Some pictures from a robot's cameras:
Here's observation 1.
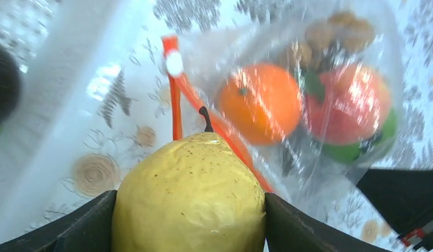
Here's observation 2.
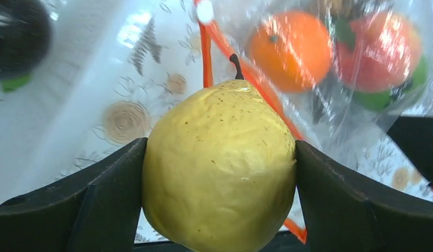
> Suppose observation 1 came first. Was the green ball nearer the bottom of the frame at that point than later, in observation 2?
yes
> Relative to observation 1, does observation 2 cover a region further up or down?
down
